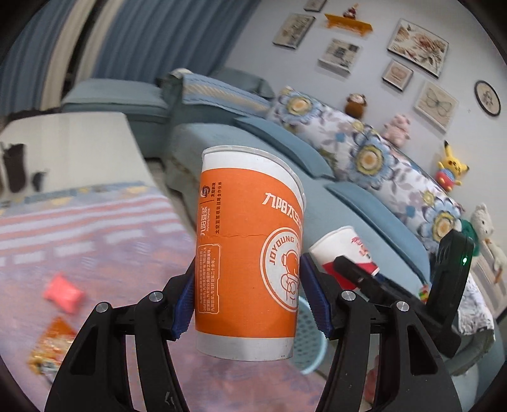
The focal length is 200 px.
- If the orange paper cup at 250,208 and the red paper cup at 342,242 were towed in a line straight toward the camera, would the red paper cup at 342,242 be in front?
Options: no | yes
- no
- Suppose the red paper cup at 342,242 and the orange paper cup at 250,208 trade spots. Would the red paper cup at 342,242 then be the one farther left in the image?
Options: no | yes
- yes
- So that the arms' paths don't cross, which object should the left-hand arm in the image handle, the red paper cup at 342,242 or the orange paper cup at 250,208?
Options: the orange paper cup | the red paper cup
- the orange paper cup
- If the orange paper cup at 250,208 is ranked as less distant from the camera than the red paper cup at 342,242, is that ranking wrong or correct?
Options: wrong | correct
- correct
